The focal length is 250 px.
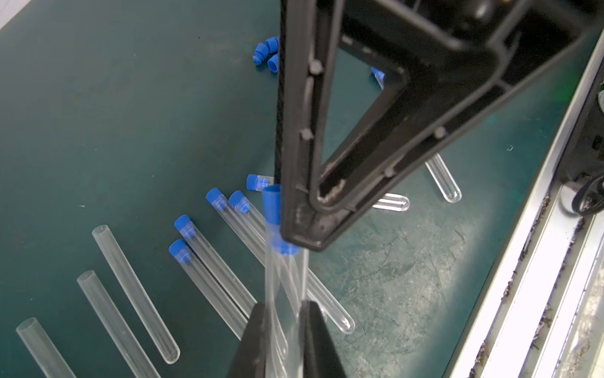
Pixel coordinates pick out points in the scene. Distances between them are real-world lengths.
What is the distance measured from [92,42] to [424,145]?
44.5cm

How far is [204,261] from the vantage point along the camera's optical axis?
0.780ft

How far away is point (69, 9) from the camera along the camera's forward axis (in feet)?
1.11

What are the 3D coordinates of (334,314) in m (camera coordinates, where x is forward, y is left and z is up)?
(0.223, -0.027, -0.102)

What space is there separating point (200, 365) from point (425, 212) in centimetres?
24.0

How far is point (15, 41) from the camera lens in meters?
0.33

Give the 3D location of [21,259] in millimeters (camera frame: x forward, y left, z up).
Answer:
(248, 300, -70)

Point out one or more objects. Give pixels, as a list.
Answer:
- clear test tube (284, 279)
- blue stopper (272, 206)

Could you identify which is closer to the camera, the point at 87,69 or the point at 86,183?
the point at 86,183

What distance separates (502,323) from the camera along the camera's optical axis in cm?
21.8

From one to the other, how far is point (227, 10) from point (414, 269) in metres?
0.36

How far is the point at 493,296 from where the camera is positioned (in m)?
0.22

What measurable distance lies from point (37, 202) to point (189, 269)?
0.668 feet

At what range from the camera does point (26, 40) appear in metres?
0.33

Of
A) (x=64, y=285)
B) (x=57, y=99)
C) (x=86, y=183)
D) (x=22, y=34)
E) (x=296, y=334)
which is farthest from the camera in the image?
(x=22, y=34)

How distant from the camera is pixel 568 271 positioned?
225mm

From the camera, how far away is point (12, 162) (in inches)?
10.94

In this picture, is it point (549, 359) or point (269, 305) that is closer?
point (269, 305)
